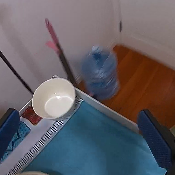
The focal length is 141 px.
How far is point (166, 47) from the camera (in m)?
1.083
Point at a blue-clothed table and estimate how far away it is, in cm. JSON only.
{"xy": [95, 147], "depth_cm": 27.9}
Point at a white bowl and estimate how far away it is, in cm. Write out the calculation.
Location: (54, 101)
Opposite edges: (41, 84), (66, 113)
Span in the image = √((66 − 41)² + (113 − 84)²) = 38 px
True span ≈ 10.0 cm
Depth = focal length × true span / span in the image = 141 × 10.0 / 38 = 37.1 cm
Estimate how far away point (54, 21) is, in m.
0.830
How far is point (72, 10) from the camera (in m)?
0.881
